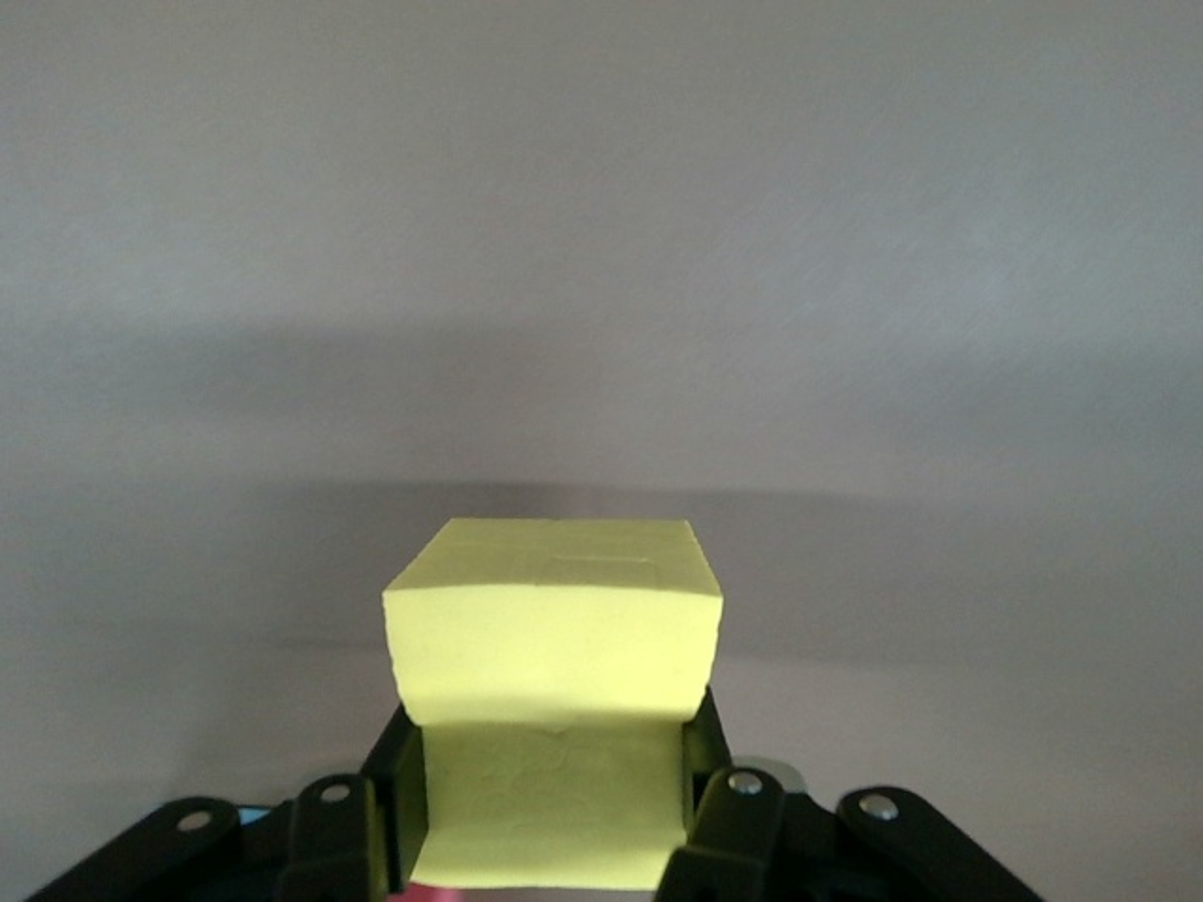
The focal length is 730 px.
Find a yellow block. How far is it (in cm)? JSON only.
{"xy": [553, 639], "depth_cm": 13.4}
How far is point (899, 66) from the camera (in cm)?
23.9
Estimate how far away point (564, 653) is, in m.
0.134
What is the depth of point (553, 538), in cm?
16.5
